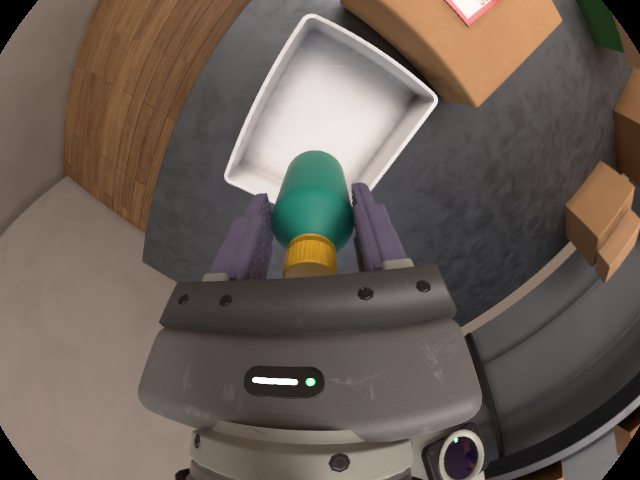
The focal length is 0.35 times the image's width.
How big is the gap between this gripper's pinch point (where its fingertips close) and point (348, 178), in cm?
36.9

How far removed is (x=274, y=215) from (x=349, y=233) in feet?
0.161

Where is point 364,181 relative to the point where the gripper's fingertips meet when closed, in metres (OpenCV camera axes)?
(0.098, -0.098, 0.294)

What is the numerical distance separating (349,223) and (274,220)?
47mm

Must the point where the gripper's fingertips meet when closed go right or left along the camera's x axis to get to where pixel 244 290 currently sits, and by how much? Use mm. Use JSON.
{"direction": "left", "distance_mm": 18}

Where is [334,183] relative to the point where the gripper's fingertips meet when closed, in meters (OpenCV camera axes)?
(0.016, -0.014, -0.007)

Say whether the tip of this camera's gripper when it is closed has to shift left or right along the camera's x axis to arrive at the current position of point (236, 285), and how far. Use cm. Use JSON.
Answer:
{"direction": "left", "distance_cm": 2.2}

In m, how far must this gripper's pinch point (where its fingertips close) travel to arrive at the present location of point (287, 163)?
0.358

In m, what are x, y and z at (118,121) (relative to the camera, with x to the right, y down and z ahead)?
(-1.345, -0.791, 0.899)

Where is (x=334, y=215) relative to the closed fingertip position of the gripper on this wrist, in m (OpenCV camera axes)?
(0.014, 0.010, -0.023)

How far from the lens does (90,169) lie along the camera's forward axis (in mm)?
1068

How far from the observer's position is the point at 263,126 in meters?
0.416

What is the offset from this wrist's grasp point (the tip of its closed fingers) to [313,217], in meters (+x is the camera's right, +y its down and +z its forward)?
(0.002, 0.011, -0.027)

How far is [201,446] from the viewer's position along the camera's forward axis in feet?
0.093

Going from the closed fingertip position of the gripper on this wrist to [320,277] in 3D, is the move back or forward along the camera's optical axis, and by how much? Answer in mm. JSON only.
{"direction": "back", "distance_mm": 83}

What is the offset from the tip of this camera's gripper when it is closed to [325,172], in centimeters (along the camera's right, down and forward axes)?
(1.0, -2.4, 0.1)

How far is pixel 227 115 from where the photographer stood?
39.8cm

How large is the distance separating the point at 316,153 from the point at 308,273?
0.119m

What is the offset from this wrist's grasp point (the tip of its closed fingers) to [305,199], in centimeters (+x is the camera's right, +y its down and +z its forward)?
(-0.2, 0.0, -2.4)

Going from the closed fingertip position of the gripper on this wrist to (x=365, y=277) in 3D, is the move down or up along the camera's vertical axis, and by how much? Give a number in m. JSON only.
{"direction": "down", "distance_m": 0.035}
